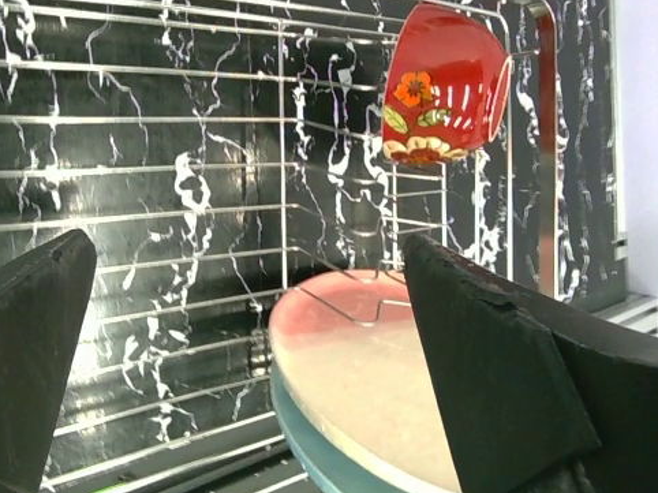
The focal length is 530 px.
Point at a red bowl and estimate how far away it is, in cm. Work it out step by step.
Position in the image: (449, 77)
Endpoints: (432, 161), (462, 15)
Size in the image = √((462 - 432)² + (161 - 15)²) = 149 px
Actual size ≈ 9.9 cm
Depth = focal length × actual size / size in the image = 530 × 9.9 / 149 = 35.2 cm
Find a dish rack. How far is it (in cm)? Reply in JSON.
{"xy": [152, 81], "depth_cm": 35.3}
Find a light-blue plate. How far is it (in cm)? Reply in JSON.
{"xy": [333, 473], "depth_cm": 26.6}
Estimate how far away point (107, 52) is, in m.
0.338
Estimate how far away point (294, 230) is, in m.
0.414
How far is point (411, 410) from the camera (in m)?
0.292
